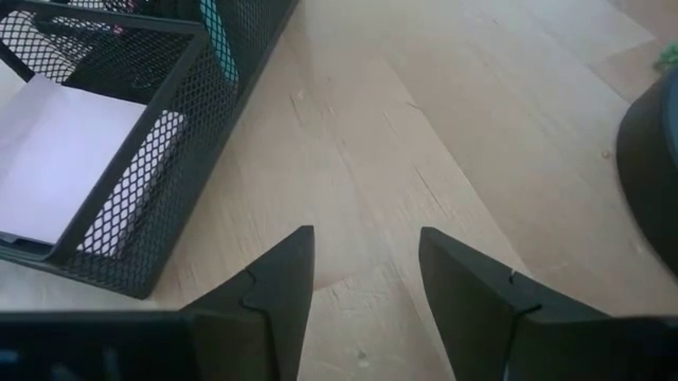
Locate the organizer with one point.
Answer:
(159, 201)

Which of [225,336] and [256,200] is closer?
[225,336]

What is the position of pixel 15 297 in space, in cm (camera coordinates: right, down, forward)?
(-14.1, 4.6, 14.7)

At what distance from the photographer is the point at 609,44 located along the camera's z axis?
0.640ft

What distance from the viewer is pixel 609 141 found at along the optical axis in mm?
163

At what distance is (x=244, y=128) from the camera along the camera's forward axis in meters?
0.185

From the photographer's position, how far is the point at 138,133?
124 millimetres

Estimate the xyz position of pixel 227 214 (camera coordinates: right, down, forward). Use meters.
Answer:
(-0.053, 0.011, 0.160)

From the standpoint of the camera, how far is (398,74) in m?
0.196

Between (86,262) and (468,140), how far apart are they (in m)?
0.166

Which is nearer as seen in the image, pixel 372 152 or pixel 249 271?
pixel 249 271

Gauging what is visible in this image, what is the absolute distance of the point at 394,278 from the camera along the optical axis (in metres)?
0.139

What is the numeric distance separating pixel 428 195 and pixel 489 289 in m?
0.091

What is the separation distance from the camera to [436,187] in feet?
0.520

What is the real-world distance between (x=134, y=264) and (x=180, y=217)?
0.095ft

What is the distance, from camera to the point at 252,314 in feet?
0.184

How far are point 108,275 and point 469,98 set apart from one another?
0.181 m

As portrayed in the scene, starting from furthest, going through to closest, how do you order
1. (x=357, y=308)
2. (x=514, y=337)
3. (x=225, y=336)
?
(x=357, y=308)
(x=514, y=337)
(x=225, y=336)
